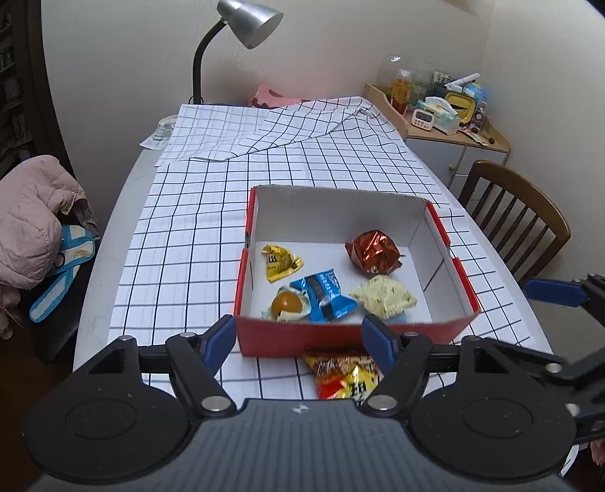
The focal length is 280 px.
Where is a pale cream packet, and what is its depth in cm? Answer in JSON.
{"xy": [384, 295], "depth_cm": 34.8}
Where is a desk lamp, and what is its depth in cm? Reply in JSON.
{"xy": [242, 27], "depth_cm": 54.5}
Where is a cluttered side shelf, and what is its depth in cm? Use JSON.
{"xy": [453, 128], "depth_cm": 87.5}
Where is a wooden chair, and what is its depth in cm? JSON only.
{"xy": [518, 219], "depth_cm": 81.4}
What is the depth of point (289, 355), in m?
0.333
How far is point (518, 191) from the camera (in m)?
0.766
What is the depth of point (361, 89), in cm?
99.6
